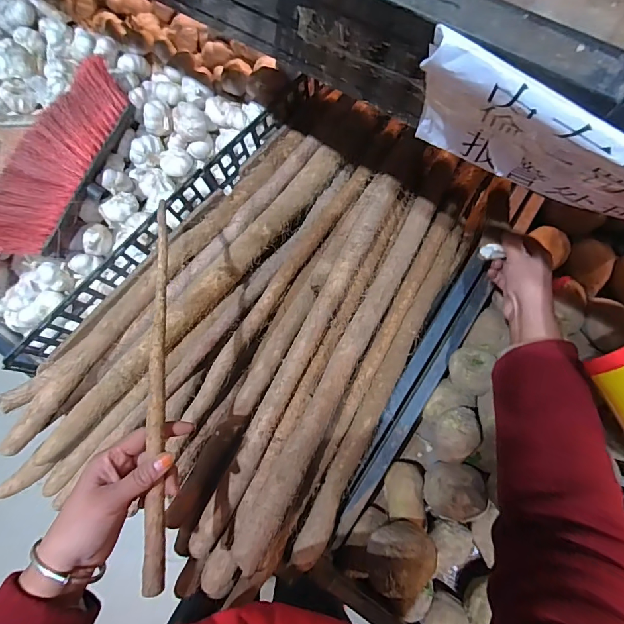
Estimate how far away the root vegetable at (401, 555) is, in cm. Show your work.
Edges: (402, 519), (402, 600)
True size: about 10.0 cm
Size in the image = 600 - 519 = 81 px
Focal length: about 390 px
Distance = focal length * true size / size in the image = 390 * 10.0 / 81 = 48.1 cm
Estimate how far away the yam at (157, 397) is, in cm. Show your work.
Edges: (159, 201), (154, 597)
True size: about 37.1 cm
Size in the image = sqrt((159 - 154)^2 + (597 - 201)^2) = 396 px
Distance = focal length * true size / size in the image = 390 * 37.1 / 396 = 36.5 cm
